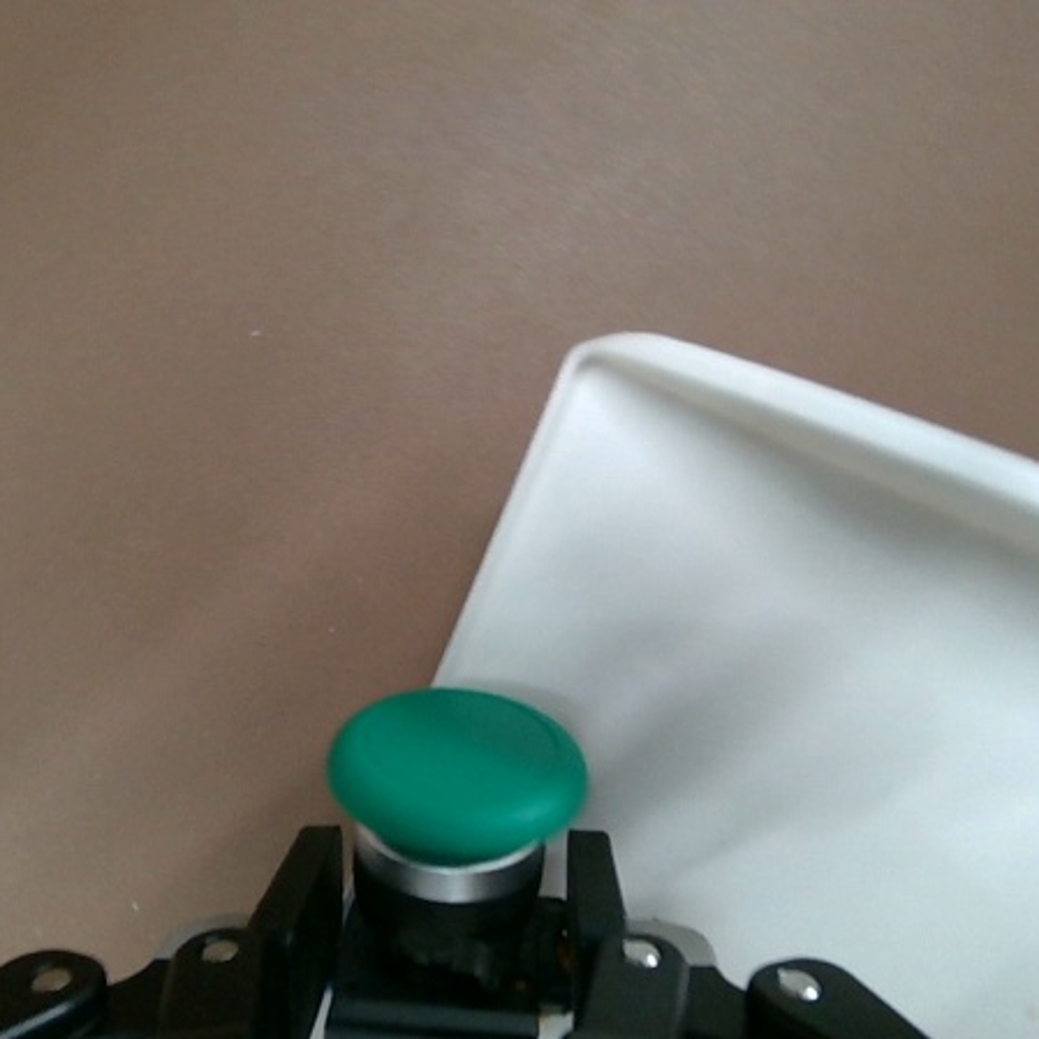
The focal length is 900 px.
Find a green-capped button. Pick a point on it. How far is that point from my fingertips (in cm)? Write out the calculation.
Where the fingertips would meet: pixel (458, 885), depth ~ 16.4 cm
Green-capped button: pixel (461, 776), depth ~ 12.6 cm
Ahead = object depth - fingertip depth = 12.6 - 16.4 = -3.8 cm
Right of the fingertips ~ 0.3 cm
Down from the fingertips ~ -2.9 cm
Distance = sqrt(ahead**2 + right**2 + down**2) = sqrt((-3.8)**2 + 0.3**2 + (-2.9)**2) = 4.8 cm
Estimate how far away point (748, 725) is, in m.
0.234
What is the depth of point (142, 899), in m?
0.271
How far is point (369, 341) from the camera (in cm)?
23.9
